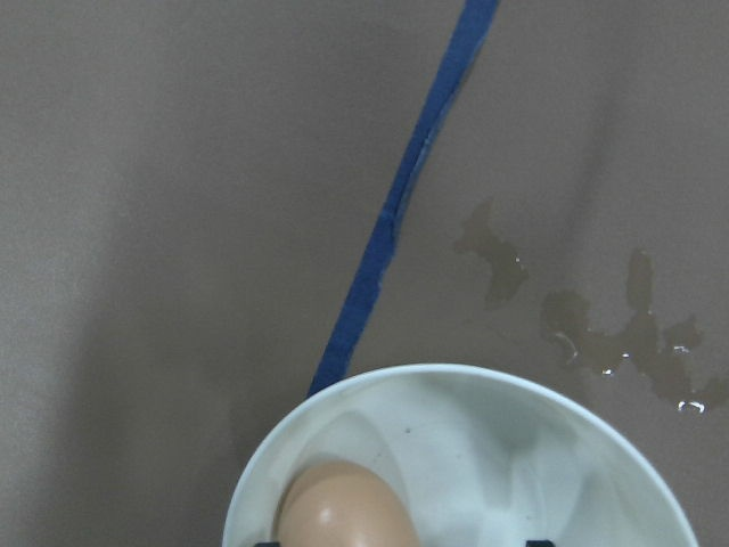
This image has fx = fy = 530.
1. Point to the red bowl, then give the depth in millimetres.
This image doesn't seem to have a red bowl in it.
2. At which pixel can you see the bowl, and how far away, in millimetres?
(512, 456), 172 millimetres
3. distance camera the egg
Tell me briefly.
Looking through the camera, the egg is about 158 millimetres away.
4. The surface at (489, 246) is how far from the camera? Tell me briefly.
In this image, the depth of the surface at (489, 246) is roughly 169 millimetres.
